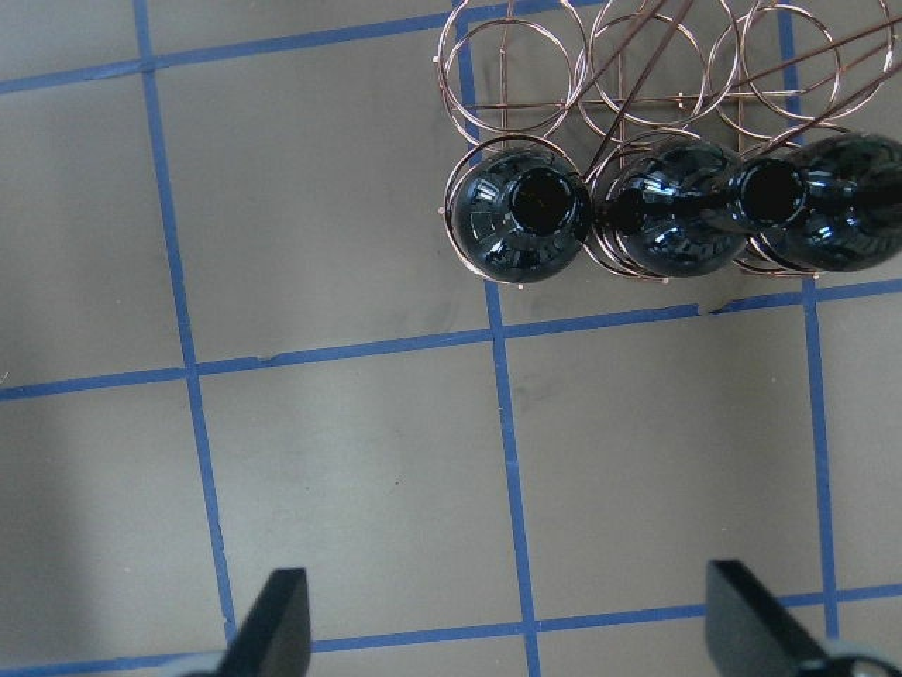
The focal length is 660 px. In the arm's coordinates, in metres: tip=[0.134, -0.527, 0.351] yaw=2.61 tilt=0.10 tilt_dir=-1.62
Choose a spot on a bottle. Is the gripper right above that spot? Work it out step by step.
Bottle: at (522, 217)
Going straight down, the gripper lands at: (491, 400)
Error right in the image ≈ 0.012 m
Error up in the image ≈ 0.101 m
Image right, in the arm's axes = (cos(yaw), sin(yaw)) = (cos(2.61), sin(2.61)) = (-0.862, 0.507)
Image up, in the arm's axes = (-sin(yaw), cos(yaw)) = (-0.507, -0.862)
Move = error right × image right + error up × image up = 0.012 × (-0.862, 0.507) + 0.101 × (-0.507, -0.862) = (-0.062, -0.081) m
Goal = tip + move = (0.134, -0.527) + (-0.062, -0.081) = (0.072, -0.608) m
Distance to move = √((-0.062)² + (-0.081)²) = 0.102 m
Lined up (within 0.02 m)? 0.102 ≥ 0.02, so no
